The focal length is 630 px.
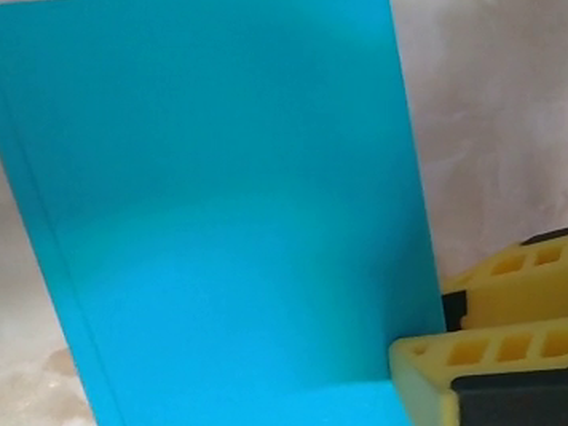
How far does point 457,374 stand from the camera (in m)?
0.131

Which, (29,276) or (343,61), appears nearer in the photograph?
(29,276)

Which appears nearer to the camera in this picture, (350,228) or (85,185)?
(85,185)

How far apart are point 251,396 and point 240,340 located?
0.58 inches

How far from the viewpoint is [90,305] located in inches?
5.23

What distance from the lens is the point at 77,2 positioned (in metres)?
0.129

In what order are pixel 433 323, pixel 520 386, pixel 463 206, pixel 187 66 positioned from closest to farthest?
pixel 520 386 < pixel 187 66 < pixel 433 323 < pixel 463 206

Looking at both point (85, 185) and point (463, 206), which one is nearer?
point (85, 185)

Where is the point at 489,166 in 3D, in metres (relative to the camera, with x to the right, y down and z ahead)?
(0.067, -0.015, 0.202)

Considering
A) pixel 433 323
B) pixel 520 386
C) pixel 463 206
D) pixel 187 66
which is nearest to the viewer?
pixel 520 386

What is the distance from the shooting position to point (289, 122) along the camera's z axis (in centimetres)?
15.1

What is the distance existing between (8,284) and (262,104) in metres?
0.066

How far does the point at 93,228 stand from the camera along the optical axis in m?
0.133

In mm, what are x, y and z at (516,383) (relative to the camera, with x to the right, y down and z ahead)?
(45, 33, 117)

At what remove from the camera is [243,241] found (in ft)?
0.489

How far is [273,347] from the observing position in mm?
155

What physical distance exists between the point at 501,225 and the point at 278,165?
0.096 metres

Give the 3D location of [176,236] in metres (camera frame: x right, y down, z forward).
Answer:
(-0.023, 0.006, 0.142)

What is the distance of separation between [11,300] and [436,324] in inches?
4.18

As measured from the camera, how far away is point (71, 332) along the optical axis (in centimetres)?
13.1

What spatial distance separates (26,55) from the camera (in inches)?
4.89

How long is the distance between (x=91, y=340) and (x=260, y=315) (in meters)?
0.040
